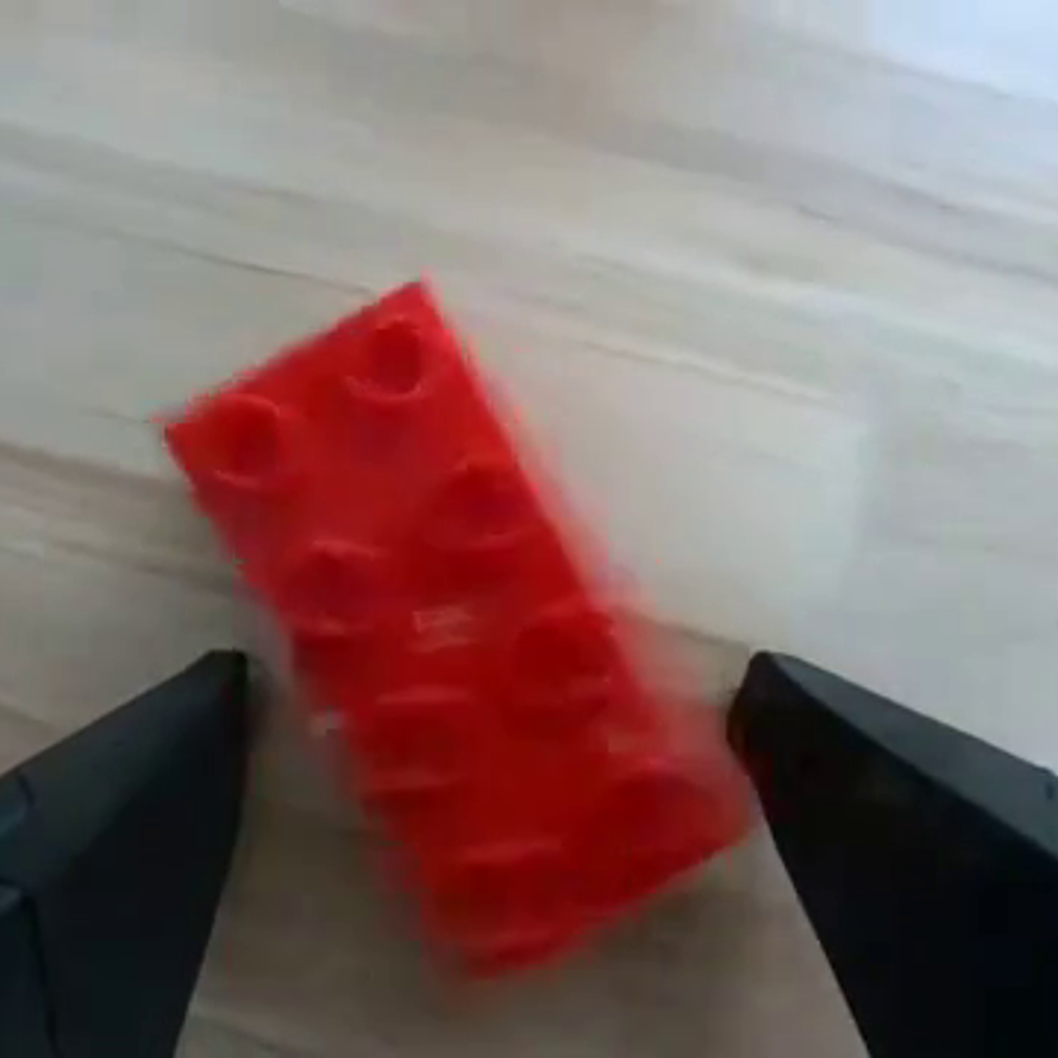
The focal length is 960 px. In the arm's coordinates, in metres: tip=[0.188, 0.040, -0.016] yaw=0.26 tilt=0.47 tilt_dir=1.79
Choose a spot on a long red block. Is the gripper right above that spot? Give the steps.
Long red block: pixel (465, 700)
Going straight down, the gripper lands at: (515, 703)
Offset right in the picture ≈ -0.007 m
Offset up in the picture ≈ 0.002 m
Picture right, in the arm's axes = (cos(yaw), sin(yaw)) = (cos(0.26), sin(0.26)) = (0.966, 0.257)
Picture up, in the arm's axes = (-sin(yaw), cos(yaw)) = (-0.257, 0.966)
Move = offset right × picture right + offset up × picture up = -0.007 × (0.966, 0.257) + 0.002 × (-0.257, 0.966) = (-0.007, 0.000) m
New position = tip + move = (0.188, 0.040) + (-0.007, 0.000) = (0.181, 0.040) m
Distance to move = √((-0.007)² + 0.000²) = 0.007 m
Lined up (within 0.02 m)? 0.007 < 0.02, so yes
